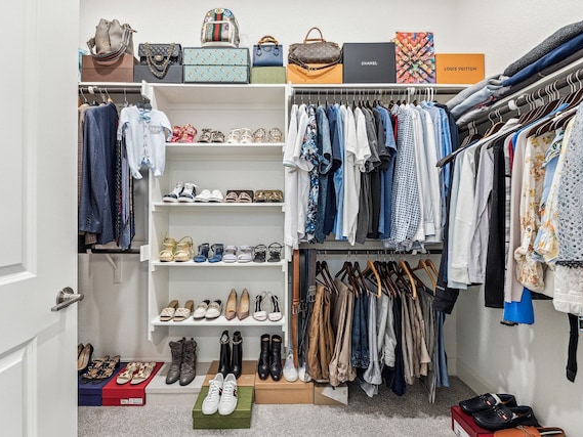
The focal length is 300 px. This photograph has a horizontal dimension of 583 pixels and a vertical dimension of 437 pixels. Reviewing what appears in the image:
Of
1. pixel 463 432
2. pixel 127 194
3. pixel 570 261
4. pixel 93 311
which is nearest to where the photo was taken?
pixel 570 261

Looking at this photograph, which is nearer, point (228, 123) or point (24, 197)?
point (24, 197)

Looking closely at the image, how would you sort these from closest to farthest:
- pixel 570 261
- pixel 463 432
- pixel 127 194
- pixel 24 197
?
1. pixel 24 197
2. pixel 570 261
3. pixel 463 432
4. pixel 127 194

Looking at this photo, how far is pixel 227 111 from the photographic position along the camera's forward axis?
2.24 metres

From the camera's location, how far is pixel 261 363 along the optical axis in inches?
76.7

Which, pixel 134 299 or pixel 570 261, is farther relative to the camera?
pixel 134 299

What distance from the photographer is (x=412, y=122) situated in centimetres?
171

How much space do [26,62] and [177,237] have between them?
63.1 inches

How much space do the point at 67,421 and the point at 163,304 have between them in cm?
125

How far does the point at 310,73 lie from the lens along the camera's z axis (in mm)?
1934

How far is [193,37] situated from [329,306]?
2.17 meters

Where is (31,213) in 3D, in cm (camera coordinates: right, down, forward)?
(-64, -1, 73)

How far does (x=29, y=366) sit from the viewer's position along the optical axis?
0.72 metres

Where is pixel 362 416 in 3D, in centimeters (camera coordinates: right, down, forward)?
(40, 112, 173)

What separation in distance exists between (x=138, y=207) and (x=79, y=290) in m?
0.76

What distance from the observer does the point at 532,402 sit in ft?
5.15

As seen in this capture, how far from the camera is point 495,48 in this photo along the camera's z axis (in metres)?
1.91

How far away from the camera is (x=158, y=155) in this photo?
1.83 meters

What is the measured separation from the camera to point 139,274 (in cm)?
218

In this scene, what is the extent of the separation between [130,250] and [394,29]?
2.52 meters

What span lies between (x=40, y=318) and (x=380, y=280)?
63.4 inches

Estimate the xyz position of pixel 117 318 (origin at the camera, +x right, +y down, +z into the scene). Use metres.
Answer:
(-1.27, 0.73, 2.16)

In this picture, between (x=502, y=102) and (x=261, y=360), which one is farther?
(x=261, y=360)
